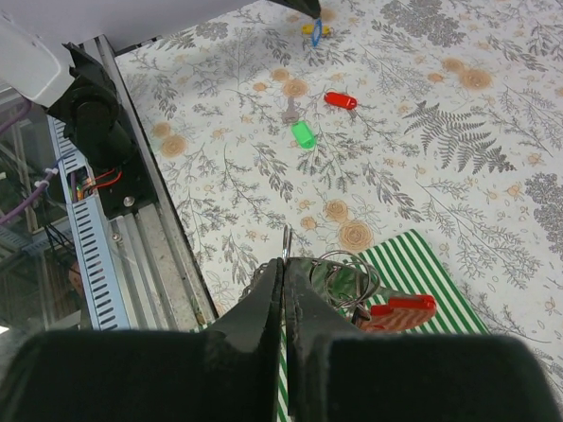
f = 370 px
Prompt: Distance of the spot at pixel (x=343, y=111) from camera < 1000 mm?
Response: Yes

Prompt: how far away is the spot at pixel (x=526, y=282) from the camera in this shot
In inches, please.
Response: Estimated at 15.3 in.

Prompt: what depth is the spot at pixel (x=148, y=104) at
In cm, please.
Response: Estimated at 58.7 cm.

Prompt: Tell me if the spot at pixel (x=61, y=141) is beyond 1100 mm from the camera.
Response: No

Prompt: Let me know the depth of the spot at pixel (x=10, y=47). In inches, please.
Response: About 13.9 in.

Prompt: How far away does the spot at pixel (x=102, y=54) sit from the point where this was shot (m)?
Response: Close to 0.666 m.

